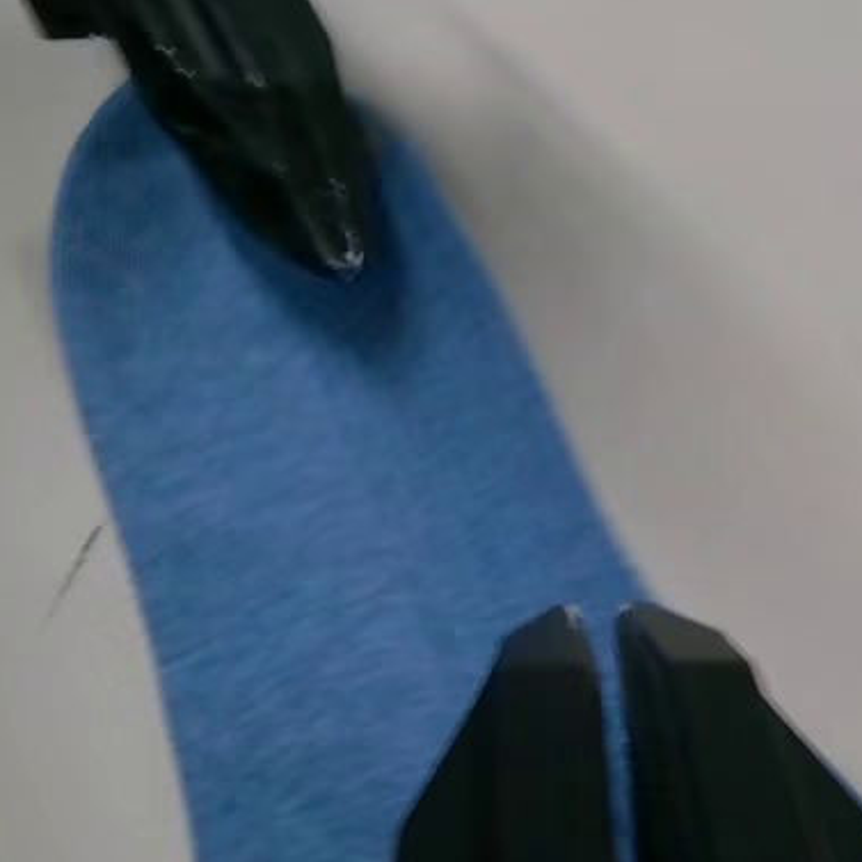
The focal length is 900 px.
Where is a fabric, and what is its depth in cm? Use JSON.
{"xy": [348, 492], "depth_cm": 14.9}
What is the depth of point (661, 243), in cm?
20.4
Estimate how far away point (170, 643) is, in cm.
14.1
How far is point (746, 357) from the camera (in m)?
0.18
